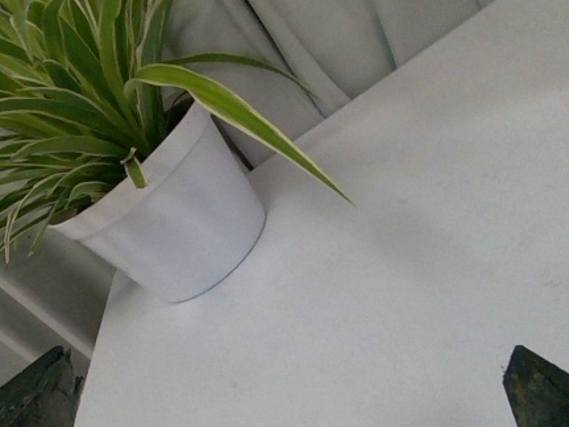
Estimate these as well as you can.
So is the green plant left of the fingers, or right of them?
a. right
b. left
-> b
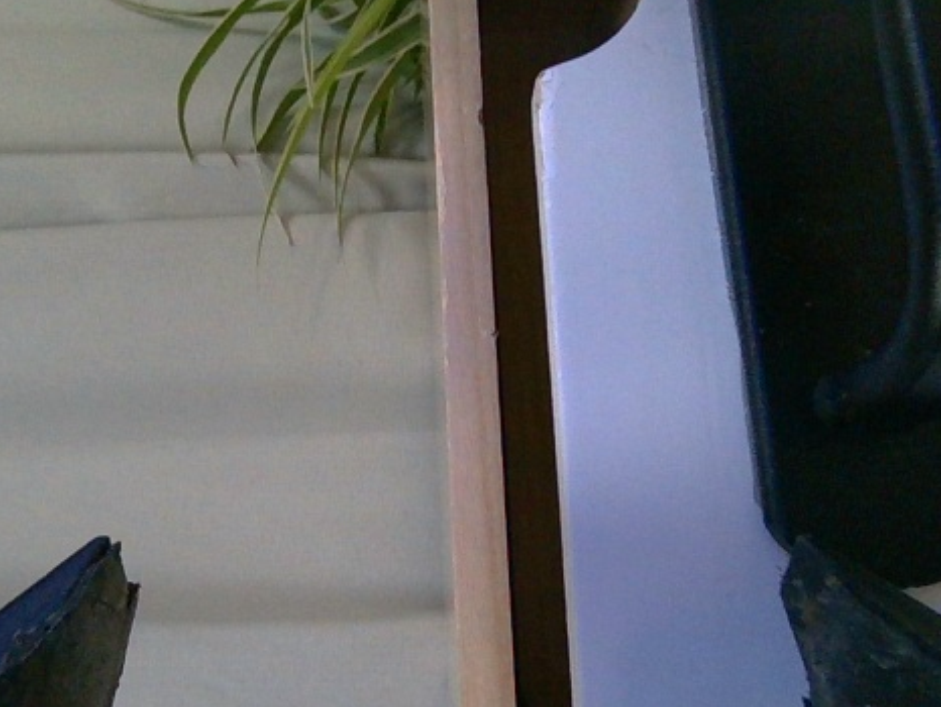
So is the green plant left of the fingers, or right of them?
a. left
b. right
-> a
